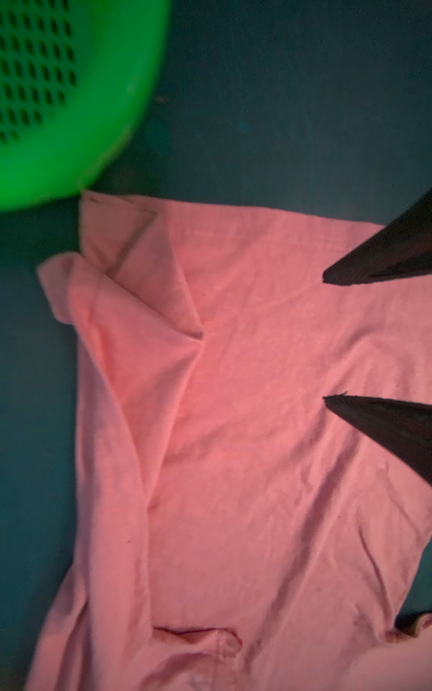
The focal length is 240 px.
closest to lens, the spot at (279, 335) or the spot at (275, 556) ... spot at (279, 335)
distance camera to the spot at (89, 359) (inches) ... 6.8
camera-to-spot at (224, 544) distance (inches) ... 8.7
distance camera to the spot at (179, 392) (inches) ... 7.0
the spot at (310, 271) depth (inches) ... 7.2
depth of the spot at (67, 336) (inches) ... 6.7
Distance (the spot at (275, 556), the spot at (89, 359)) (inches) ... 9.7
